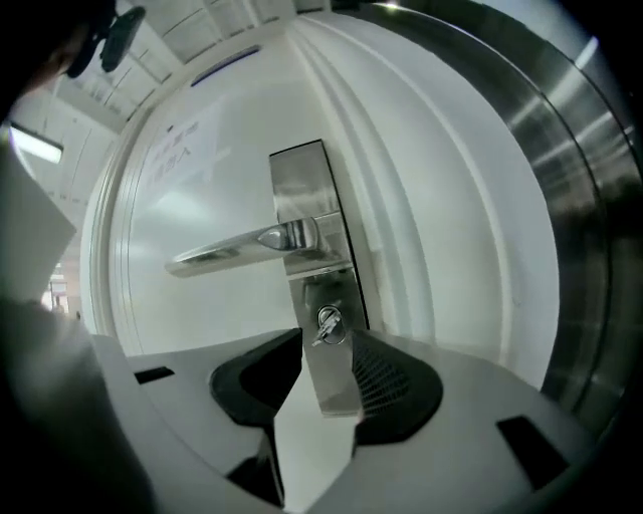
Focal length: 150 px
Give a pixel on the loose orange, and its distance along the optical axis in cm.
I can't answer that: there isn't a loose orange in the photo.

Is there a handle in this image? (Y/N)
Y

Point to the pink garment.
I don't see the pink garment anywhere in the frame.

I'd like the distance from the camera to point (207, 295). I need it in cm. Tell me briefly.
Approximately 16.6 cm.

How far away from the viewer does the lock seen at (337, 315) sit? I need it in cm. Tell me briefly.
13.4 cm from the camera.

Is a white door visible? (Y/N)
Y

Checking: how far is the steel plate seen at (300, 185) from my camera right now? I need it in cm. Answer in a sentence.
Its depth is about 15.2 cm.

